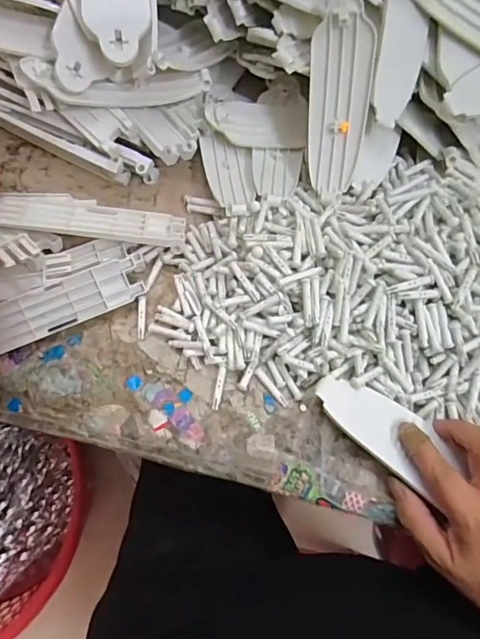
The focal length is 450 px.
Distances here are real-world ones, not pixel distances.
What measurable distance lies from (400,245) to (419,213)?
4.2 cm

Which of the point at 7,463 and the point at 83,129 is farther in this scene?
the point at 7,463

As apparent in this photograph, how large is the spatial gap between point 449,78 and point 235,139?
0.199m

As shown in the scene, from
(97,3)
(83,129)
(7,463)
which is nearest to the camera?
(97,3)

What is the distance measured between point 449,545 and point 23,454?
2.438 feet

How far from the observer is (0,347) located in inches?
15.00

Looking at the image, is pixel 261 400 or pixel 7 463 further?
pixel 7 463

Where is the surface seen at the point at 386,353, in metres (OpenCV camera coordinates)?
(0.121, 0.028, 0.377)

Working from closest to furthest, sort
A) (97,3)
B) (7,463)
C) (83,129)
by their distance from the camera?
(97,3) → (83,129) → (7,463)

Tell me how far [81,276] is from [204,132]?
0.194 meters

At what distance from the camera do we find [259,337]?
0.385 metres

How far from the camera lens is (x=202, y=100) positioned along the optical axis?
0.472 m

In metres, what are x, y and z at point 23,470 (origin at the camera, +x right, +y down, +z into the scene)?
(-0.394, 0.275, 0.820)

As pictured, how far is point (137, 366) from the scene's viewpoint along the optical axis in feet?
1.270

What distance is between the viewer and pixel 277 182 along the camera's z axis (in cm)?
42.7

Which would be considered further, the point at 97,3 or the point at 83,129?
the point at 83,129

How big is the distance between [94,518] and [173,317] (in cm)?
85.7

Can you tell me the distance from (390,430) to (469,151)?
0.277m

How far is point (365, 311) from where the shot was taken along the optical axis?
371 mm

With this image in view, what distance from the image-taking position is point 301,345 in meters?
0.387

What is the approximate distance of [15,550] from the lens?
782 mm

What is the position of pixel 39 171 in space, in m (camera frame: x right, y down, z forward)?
(-0.204, -0.151, 0.458)

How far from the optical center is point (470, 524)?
1.017 feet
